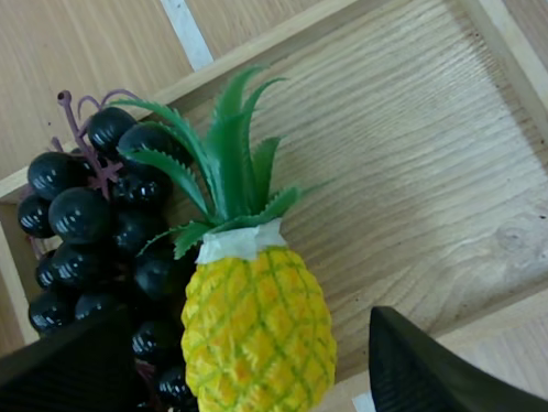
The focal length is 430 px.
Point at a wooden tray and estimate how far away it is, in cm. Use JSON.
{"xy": [472, 209], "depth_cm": 18.6}
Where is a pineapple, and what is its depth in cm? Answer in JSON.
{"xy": [259, 345], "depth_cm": 13.9}
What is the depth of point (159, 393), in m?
0.173
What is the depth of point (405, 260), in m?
0.189
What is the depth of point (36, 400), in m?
0.076
